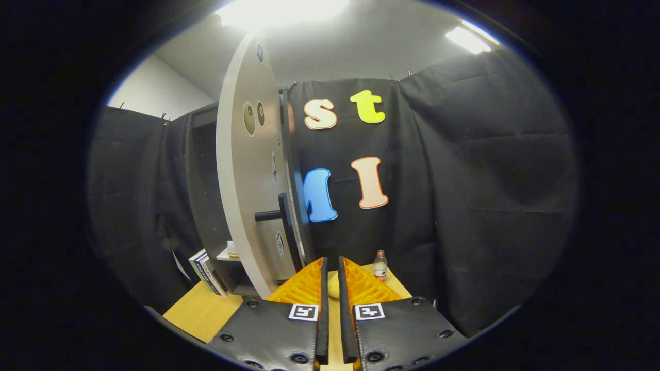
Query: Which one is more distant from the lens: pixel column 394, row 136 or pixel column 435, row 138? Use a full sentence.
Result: Comparing how far pixel column 394, row 136 and pixel column 435, row 138 are from the camera, the farther is pixel column 394, row 136.
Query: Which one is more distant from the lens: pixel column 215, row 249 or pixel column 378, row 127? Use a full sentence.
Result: Comparing how far pixel column 215, row 249 and pixel column 378, row 127 are from the camera, the farther is pixel column 378, row 127.
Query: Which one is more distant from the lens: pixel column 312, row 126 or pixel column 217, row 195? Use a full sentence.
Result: Comparing how far pixel column 312, row 126 and pixel column 217, row 195 are from the camera, the farther is pixel column 312, row 126.
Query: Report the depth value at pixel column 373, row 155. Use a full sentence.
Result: The camera sees pixel column 373, row 155 at a depth of 32 inches.
